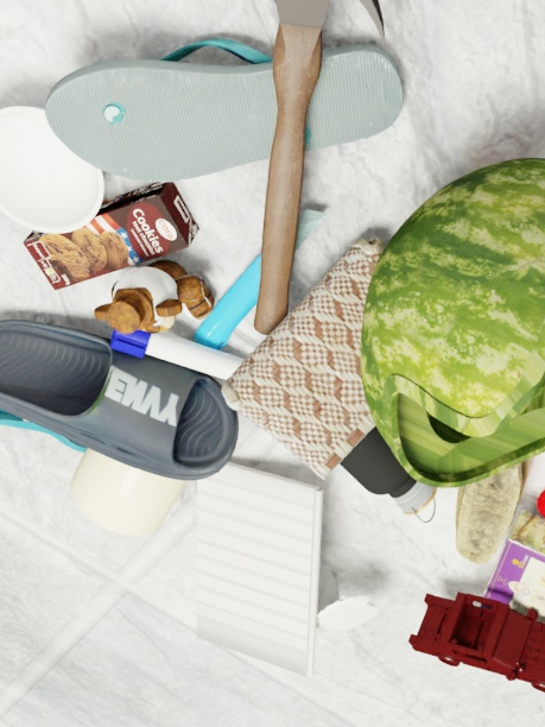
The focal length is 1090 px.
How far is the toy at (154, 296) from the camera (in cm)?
92.3
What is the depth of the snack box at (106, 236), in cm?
93.2
